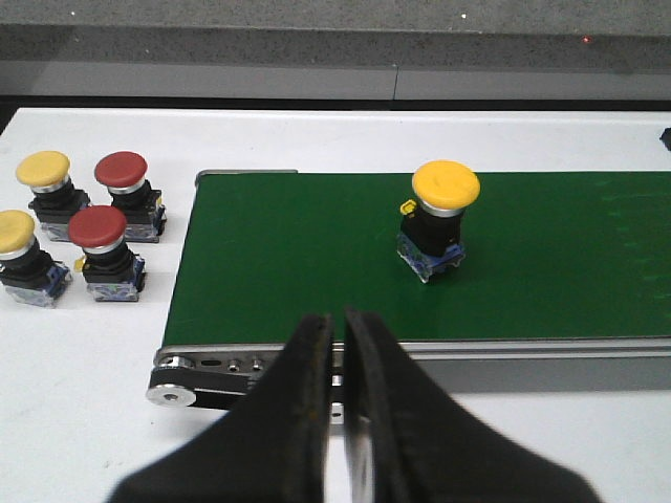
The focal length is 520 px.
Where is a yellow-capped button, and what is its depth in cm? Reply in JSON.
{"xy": [17, 224], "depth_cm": 35.5}
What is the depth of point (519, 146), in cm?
54.4
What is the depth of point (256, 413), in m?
0.07
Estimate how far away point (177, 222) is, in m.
0.46
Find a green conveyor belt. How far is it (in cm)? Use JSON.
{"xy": [567, 261], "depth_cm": 35.5}
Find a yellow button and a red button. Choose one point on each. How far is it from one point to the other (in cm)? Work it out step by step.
Yellow button: pixel (446, 183), depth ≈ 30.4 cm
Red button: pixel (96, 225), depth ≈ 35.6 cm
Difference in the image plane ≈ 22.9 cm
Depth difference = 35.6 - 30.4 = 5.2 cm
Total distance = √(difference in the image plane² + depth difference²) = √(22.9² + 5.2²) = 23.5 cm
